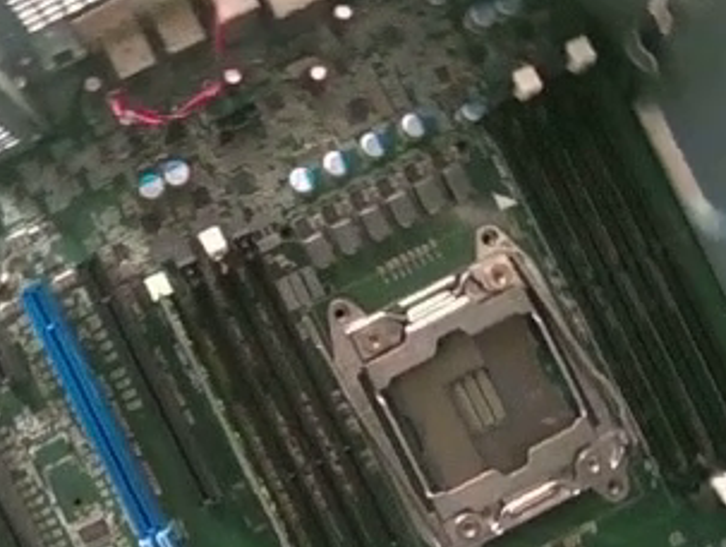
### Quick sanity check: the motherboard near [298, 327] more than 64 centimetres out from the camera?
nope

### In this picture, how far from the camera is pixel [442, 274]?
32.5 centimetres

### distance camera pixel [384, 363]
31.3 centimetres

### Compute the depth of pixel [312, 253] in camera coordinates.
31.4 centimetres

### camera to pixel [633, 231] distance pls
33.2 centimetres

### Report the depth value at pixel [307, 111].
32.3 centimetres

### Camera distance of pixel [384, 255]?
32.3 centimetres

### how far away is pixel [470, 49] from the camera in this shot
33.1 centimetres

